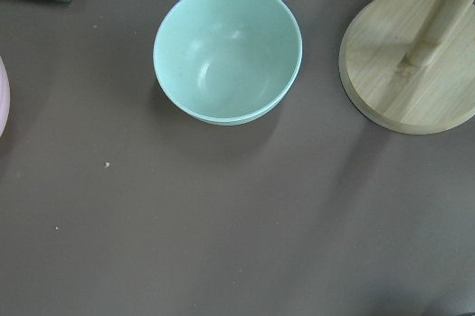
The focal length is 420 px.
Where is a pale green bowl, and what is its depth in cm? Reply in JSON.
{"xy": [228, 54], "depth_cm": 42.5}
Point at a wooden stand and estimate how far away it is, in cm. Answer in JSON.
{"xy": [422, 59], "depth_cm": 38.6}
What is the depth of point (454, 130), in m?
0.401
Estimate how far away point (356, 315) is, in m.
0.386
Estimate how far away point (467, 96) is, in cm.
39.4
